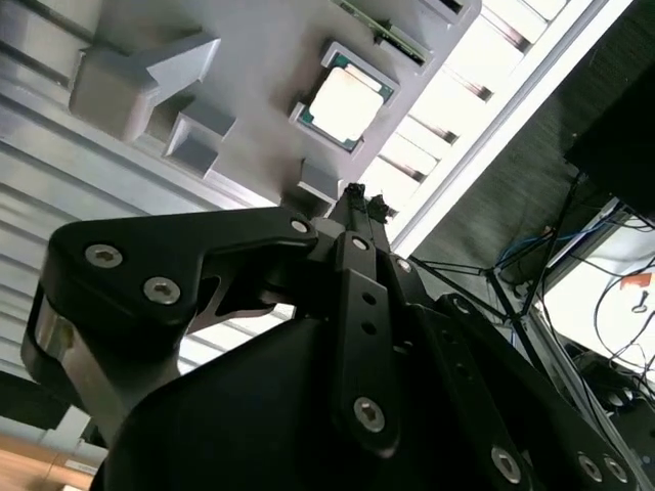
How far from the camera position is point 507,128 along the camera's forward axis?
12.49 inches

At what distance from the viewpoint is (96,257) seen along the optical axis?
0.07m

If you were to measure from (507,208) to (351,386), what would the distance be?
4.497 feet

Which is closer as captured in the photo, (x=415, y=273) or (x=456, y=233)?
(x=415, y=273)

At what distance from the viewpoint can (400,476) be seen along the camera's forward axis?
0.06m

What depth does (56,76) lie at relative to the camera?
0.30 m

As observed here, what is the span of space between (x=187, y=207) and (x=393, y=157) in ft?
0.60

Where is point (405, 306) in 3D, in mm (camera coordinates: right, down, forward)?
(21, 16, 106)

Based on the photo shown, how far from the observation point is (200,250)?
0.287 feet

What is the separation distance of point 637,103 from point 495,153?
1025 millimetres

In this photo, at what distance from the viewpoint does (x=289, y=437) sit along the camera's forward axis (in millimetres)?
62

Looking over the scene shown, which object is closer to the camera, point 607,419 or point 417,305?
point 417,305

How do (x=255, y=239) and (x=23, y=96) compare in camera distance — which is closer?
(x=255, y=239)

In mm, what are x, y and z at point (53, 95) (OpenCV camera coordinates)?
(-210, -114, 309)

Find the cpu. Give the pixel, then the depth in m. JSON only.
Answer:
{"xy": [343, 101], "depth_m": 0.287}

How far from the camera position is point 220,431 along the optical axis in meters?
0.06

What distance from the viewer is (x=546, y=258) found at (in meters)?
1.14

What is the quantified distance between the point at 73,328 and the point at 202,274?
0.089 feet
